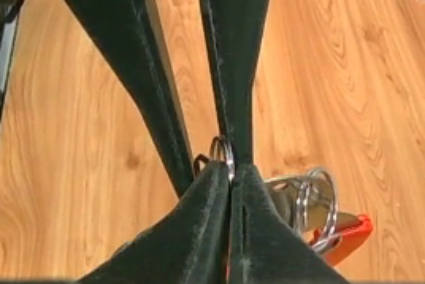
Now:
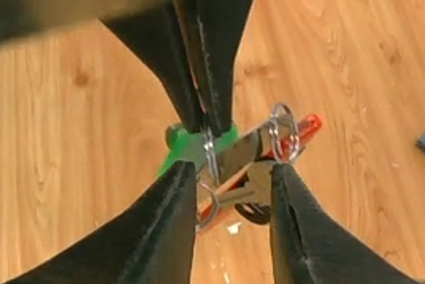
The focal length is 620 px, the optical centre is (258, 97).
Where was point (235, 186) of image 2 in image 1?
moved
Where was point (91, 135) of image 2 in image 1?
[137, 215]
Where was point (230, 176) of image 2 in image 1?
moved
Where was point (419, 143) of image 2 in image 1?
out of view
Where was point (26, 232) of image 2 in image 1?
out of view
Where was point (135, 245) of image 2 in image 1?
on the gripper
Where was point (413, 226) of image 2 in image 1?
out of view
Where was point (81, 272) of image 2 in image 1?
on the gripper
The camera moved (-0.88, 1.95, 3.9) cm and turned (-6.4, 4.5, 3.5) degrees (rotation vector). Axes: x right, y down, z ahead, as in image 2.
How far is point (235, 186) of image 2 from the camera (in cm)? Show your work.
Same point in image 1: it moved, so can't triangulate
Depth ≈ 19.2 cm
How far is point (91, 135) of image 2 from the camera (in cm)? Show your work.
Same point in image 1: (137, 215)
Lens distortion: small
Without the rotation = (137, 215) rotated by (6.4, -4.5, -3.5) degrees = (93, 155)
Shift in y = 155 − 135 = 20 px
Pixels from centre = 155 − 97 = 58 px
Depth = (focal length × move down − pixels from centre × move ahead) ÷ shift = (620 × 1.95 − 58 × 3.9) ÷ 20 = (1209 − 226.2) ÷ 20 = 982.8 ÷ 20 = 49.1 cm
